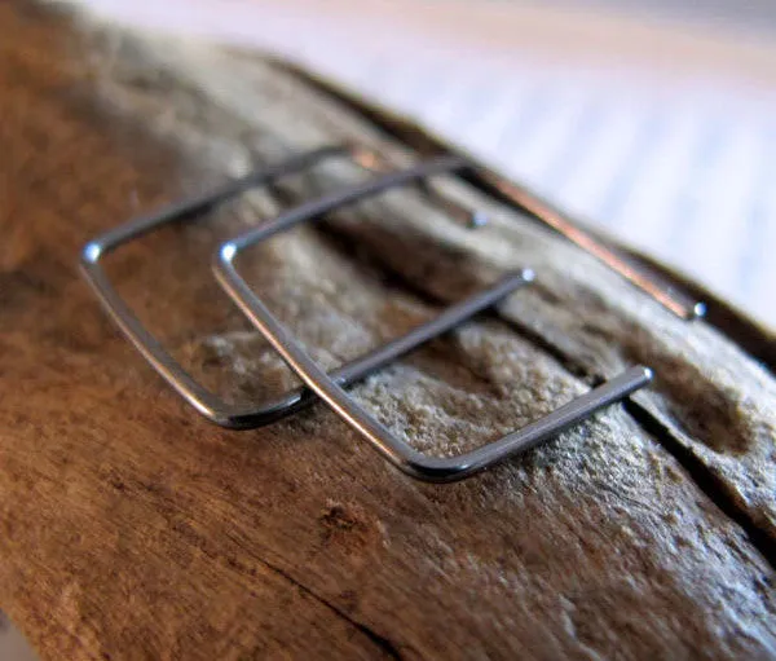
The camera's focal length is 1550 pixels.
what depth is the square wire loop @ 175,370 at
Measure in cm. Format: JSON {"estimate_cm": 7.6}
